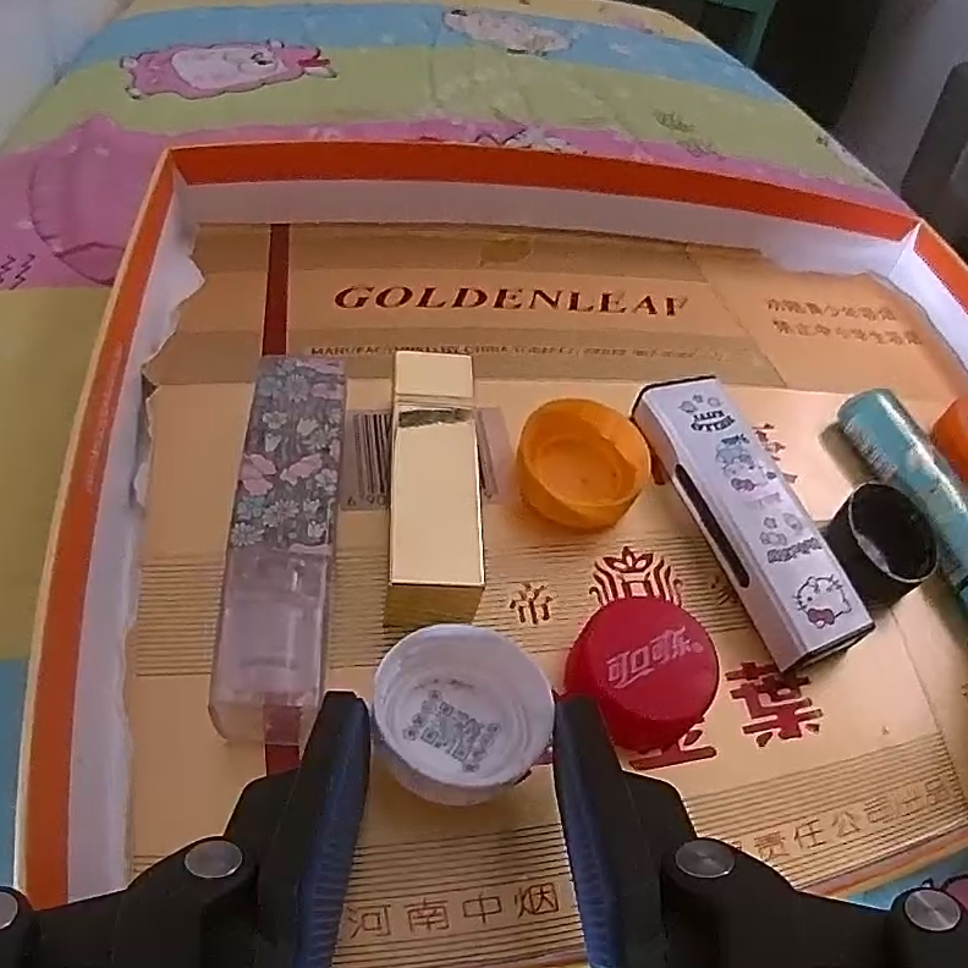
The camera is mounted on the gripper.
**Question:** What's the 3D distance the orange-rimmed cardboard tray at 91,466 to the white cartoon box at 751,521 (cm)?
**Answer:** 14.1 centimeters

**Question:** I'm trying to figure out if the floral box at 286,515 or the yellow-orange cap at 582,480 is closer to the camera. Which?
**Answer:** The floral box

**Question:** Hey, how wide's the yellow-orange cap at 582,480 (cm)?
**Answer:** 3.1 centimeters

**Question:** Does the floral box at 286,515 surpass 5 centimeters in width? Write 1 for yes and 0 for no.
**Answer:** 0

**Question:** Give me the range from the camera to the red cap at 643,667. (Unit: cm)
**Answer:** 13.8 centimeters

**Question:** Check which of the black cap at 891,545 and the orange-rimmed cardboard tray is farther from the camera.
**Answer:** The black cap

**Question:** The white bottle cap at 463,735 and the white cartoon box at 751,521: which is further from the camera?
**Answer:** The white cartoon box

